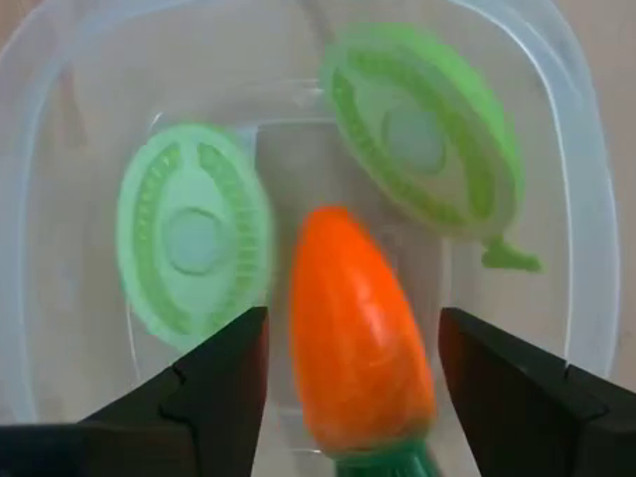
<question>Check whether the small green lime-like fruit at pixel (193, 207) sits less than 3 cm away from the jaw tips. Return a boolean.</question>
<answer>False</answer>
<question>how do i move the hand so it points straight at the green husk, left/right and up/down</question>
<answer>Shift 0.5 cm to the right and 3.0 cm down.</answer>
